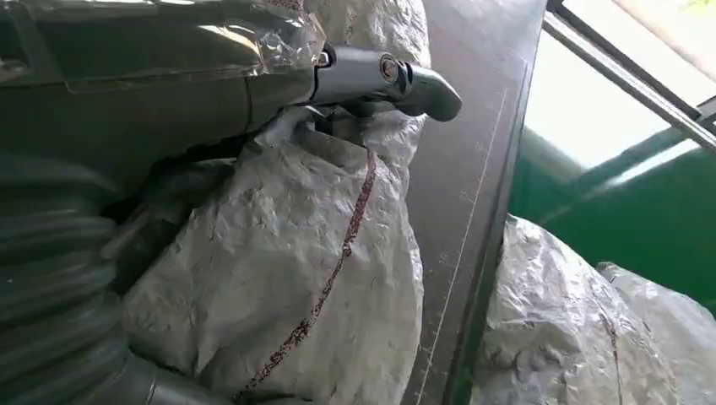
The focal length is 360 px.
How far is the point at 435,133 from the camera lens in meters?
0.249

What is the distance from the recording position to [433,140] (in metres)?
0.245

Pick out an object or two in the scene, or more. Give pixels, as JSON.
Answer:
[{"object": "parcel", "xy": [279, 278]}]
